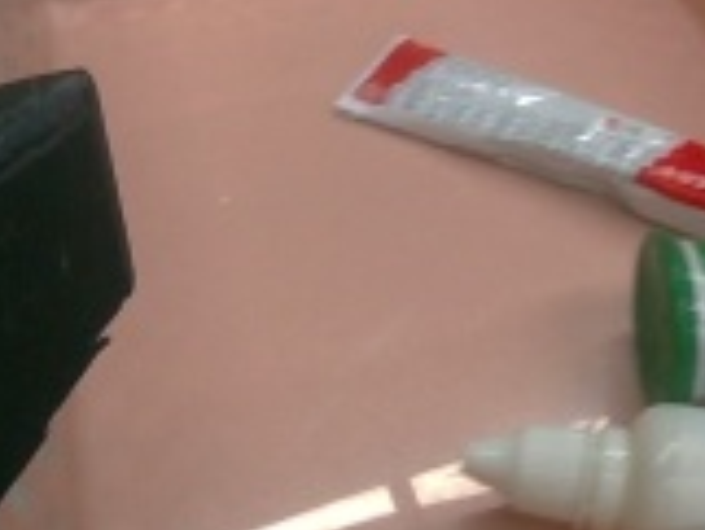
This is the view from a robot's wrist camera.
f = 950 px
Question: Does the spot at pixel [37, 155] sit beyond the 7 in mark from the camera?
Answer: Nope

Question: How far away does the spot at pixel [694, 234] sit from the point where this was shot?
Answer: The depth is 9.0 in.

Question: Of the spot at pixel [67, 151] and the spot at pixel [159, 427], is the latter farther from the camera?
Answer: Yep

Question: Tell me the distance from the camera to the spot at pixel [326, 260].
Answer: The camera is 9.3 in from the spot at pixel [326, 260].

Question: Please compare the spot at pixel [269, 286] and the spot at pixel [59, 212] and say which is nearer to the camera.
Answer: The nearer one is the spot at pixel [59, 212].

